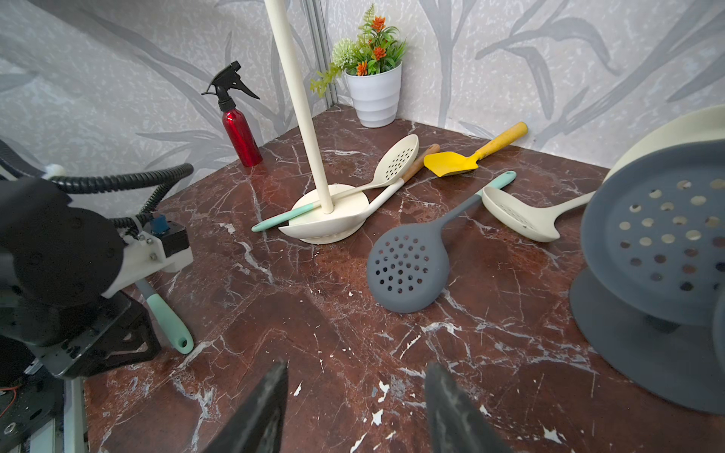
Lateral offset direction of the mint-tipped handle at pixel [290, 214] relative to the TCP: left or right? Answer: Left.
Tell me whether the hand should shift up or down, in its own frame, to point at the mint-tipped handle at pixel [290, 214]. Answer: Down.
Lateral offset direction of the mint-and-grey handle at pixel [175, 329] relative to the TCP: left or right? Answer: Left.
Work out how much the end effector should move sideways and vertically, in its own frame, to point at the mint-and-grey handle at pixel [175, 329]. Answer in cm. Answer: 22.4 centimetres left; 15.7 centimetres down.
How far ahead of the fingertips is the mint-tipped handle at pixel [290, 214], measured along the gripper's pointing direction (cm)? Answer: 33.3 centimetres.
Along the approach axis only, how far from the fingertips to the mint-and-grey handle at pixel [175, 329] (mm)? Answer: 166 millimetres.
